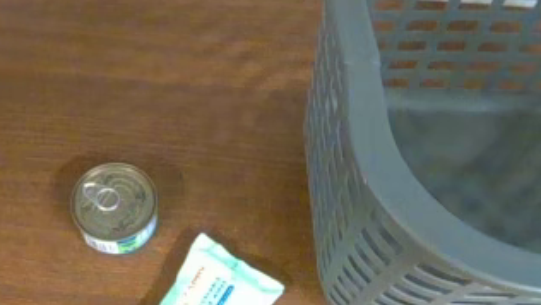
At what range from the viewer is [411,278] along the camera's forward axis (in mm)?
294

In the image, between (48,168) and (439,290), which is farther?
(48,168)

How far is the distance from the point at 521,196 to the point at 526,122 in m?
0.083

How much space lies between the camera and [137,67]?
587mm

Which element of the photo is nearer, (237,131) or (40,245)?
(40,245)

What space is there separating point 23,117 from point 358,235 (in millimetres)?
375

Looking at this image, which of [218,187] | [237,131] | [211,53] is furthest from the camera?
[211,53]

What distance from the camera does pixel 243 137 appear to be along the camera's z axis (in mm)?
558

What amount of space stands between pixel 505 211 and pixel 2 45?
532 millimetres

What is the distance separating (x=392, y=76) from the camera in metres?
0.544

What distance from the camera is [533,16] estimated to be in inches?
19.61

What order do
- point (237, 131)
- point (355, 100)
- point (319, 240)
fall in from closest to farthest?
1. point (355, 100)
2. point (319, 240)
3. point (237, 131)

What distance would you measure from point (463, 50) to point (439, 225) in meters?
0.338

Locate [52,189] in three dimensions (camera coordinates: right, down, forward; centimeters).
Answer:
(-20.5, 3.4, 49.9)

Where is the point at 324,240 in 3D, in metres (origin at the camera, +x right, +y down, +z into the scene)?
(0.039, 0.067, 0.426)

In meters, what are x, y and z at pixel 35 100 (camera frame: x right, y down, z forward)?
(-0.242, -0.054, 0.547)

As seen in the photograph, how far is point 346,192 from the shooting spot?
33.6cm

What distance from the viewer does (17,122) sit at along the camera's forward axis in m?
0.531

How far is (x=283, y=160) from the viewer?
21.69 inches

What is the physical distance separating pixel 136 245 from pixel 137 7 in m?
0.295

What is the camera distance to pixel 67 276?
46.0cm

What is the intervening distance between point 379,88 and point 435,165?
31.3cm
